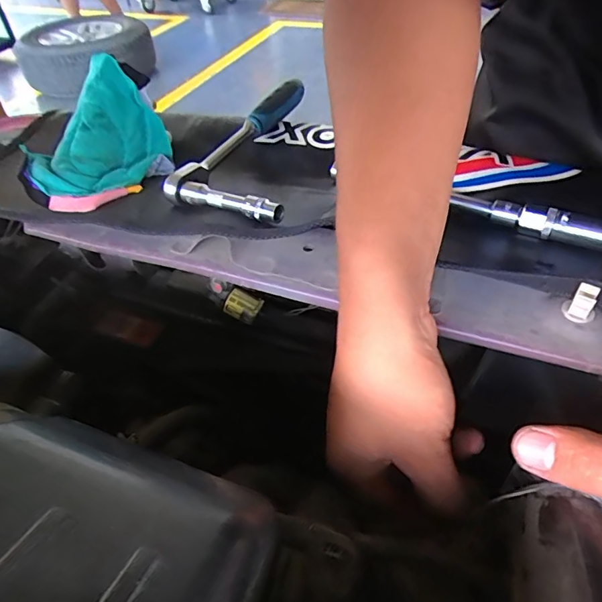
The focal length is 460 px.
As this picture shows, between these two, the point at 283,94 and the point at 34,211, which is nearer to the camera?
the point at 34,211

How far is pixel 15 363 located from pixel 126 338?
0.754ft

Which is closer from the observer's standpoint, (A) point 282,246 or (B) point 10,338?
(B) point 10,338

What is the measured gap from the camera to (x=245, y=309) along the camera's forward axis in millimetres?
347

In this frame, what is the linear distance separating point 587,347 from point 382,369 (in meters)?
0.13

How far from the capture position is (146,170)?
1.332ft

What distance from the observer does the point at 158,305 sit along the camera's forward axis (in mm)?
438

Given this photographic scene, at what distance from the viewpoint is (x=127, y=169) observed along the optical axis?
0.40 metres

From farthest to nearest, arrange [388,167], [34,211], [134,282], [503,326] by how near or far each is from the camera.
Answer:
[134,282]
[34,211]
[503,326]
[388,167]

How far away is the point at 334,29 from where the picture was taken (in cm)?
28.2

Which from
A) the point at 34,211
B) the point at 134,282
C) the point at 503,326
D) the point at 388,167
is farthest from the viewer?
the point at 134,282

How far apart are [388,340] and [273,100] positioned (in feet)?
0.98

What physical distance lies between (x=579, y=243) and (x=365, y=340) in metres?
0.20

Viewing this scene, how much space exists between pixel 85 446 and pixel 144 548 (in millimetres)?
46

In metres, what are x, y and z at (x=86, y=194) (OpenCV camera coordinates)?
(-0.170, -0.085, 0.365)

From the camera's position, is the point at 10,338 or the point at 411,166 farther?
the point at 411,166

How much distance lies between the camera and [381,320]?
0.22m

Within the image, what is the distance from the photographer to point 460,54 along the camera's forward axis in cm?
27.3

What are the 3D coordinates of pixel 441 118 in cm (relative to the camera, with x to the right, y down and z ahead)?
(8.0, -10.4, 26.2)

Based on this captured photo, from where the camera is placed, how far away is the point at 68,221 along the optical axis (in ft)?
1.19

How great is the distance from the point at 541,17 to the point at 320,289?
339 mm

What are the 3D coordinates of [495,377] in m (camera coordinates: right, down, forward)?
(0.148, 0.058, 0.349)

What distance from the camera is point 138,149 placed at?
419 mm
